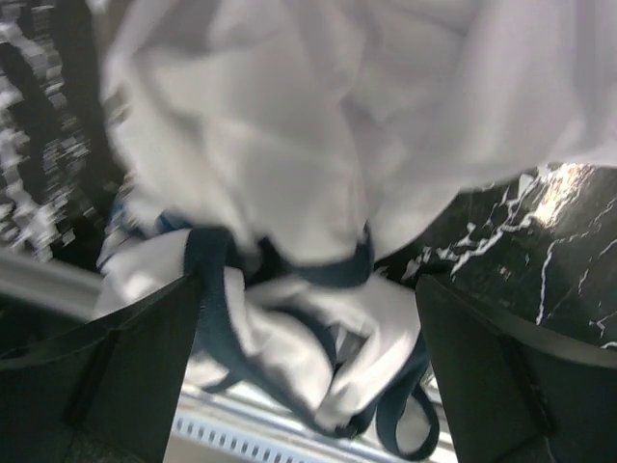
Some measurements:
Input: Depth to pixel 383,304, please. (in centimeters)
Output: 17.5 cm
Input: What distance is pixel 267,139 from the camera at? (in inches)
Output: 4.6 in
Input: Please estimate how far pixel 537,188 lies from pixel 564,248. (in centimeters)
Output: 4.0 cm
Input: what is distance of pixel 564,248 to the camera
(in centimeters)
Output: 19.9 cm
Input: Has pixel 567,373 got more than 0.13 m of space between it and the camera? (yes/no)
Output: no
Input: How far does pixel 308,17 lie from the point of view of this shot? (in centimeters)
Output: 9.8 cm
